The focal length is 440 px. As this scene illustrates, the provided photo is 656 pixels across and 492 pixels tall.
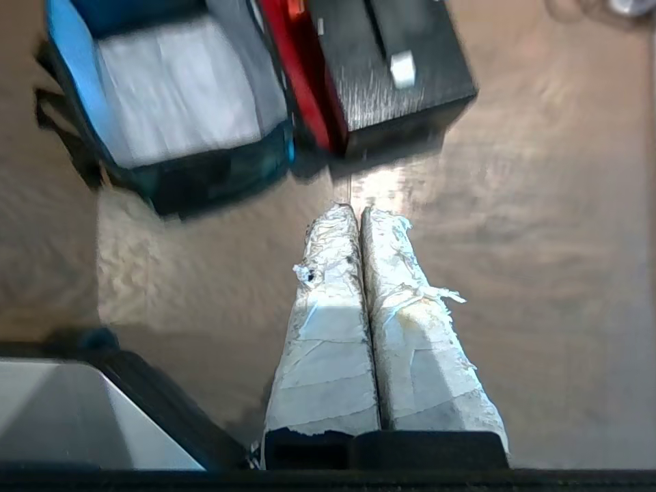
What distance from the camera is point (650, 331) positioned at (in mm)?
649

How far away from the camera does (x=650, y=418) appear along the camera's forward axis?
0.641 metres

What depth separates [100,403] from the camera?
0.388 metres

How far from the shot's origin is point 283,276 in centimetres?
64.7

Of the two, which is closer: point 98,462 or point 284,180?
point 98,462

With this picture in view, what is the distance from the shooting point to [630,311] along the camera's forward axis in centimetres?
64.8

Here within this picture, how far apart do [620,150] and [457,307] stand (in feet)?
1.120

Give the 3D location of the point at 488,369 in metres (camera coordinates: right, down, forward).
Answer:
(0.233, 0.179, 0.641)

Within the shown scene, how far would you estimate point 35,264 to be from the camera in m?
0.648

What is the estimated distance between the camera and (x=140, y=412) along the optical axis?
391mm

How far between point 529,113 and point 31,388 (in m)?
0.714

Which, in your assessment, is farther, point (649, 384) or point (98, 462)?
point (649, 384)

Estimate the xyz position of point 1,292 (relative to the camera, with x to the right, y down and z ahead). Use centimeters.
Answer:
(-48.9, 7.0, 64.5)

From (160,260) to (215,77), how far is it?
28.7cm

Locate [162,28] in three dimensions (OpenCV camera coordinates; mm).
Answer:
(-251, -331, 663)

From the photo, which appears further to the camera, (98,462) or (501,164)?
(501,164)

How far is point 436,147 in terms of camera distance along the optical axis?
26.07 inches

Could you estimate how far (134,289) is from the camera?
25.44 inches

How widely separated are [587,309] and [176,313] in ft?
1.978

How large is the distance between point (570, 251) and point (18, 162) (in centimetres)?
84.2

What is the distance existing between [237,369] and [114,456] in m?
0.259
